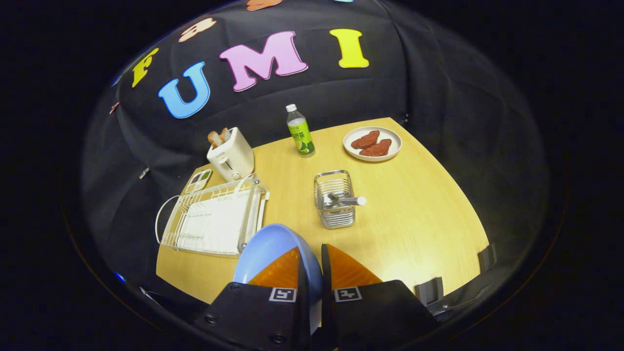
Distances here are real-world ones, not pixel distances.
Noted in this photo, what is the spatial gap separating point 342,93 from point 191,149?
34.96 inches

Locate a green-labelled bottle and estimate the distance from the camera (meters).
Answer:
(300, 131), 0.474 meters

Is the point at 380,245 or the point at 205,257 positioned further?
the point at 205,257

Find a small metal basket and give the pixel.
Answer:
[334, 199]

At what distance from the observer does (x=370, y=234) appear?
0.31m

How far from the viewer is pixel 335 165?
1.619 feet

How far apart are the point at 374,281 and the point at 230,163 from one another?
54.9cm

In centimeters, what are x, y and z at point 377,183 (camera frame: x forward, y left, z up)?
(40.6, -16.2, -0.3)

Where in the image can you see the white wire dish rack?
[214,219]

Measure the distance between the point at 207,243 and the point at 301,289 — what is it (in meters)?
0.47

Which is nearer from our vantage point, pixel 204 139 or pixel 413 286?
pixel 413 286

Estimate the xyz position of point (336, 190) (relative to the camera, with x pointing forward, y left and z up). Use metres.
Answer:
(0.393, -0.049, -0.023)

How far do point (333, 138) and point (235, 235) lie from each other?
532mm

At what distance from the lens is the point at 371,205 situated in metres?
0.36

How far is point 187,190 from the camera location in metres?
0.60

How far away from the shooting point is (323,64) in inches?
20.52

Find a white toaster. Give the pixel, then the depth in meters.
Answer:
[231,156], 0.476 meters

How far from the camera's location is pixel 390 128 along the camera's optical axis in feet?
1.92

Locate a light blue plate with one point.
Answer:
[265, 248]

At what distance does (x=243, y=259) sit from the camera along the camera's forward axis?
19.4 cm

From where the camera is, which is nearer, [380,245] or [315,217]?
[380,245]

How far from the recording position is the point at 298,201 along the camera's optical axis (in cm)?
42.5
